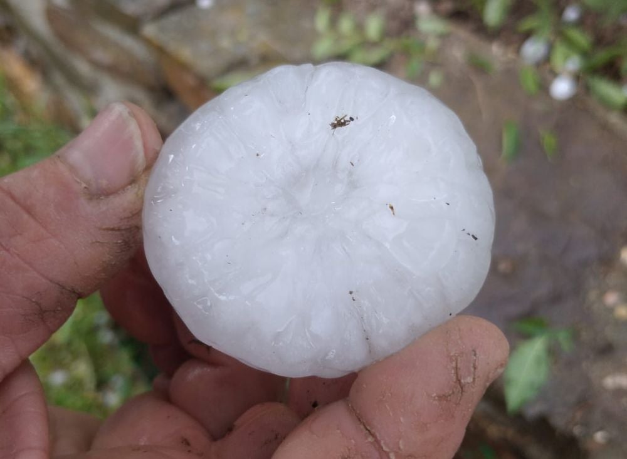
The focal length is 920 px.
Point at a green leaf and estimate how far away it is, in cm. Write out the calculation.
Pixel: (526, 372)
Edges: (510, 413), (541, 335)
Apparent size = √((541 − 510)² + (413 − 335)²) = 84 px
Physical size ≈ 3.6 cm
Depth = focal length × physical size / apparent size = 920 × 3.6 / 84 = 39.4 cm
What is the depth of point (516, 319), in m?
0.410
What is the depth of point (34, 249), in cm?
29.7
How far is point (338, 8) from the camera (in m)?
0.499
